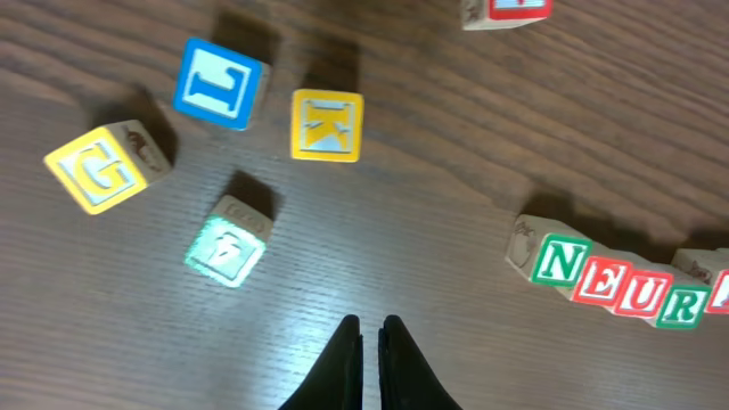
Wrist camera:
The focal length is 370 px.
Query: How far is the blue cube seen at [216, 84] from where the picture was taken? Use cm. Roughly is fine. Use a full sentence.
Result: From where the picture was taken, the blue cube seen at [216, 84] is about 15 cm away.
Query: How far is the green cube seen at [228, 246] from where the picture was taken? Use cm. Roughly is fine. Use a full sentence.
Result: From where the picture was taken, the green cube seen at [228, 246] is about 17 cm away.
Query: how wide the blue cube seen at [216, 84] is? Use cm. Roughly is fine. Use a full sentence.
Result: From the image, the width of the blue cube seen at [216, 84] is estimated at 3 cm.
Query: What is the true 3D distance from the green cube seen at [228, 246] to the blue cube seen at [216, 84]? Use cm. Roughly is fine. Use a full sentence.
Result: As the crow flies, the green cube seen at [228, 246] to the blue cube seen at [216, 84] is 7 cm.
